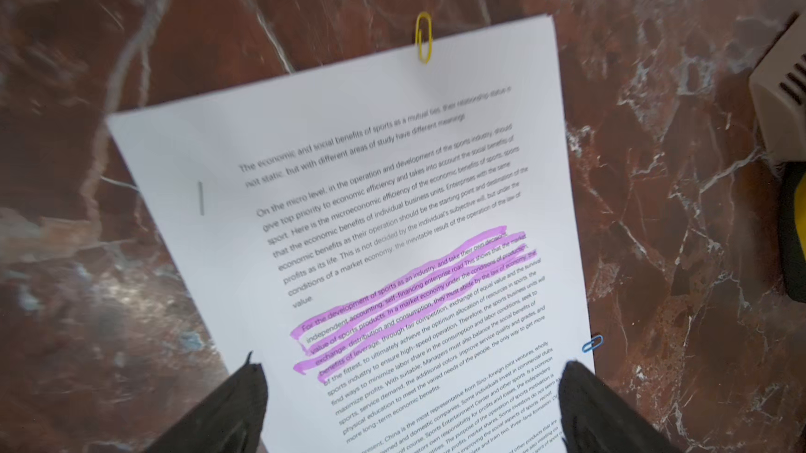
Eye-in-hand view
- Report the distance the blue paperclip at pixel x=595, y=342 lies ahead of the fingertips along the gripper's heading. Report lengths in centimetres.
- 10.3 centimetres
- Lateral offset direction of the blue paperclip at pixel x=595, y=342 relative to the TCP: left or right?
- right
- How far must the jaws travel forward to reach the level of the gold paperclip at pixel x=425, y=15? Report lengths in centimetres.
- 11.4 centimetres
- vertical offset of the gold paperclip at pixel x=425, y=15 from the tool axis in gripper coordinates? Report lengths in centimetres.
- up 9.6 centimetres
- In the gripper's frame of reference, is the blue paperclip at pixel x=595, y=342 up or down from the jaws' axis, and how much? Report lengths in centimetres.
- down 10.6 centimetres
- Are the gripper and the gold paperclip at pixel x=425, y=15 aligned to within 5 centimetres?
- no
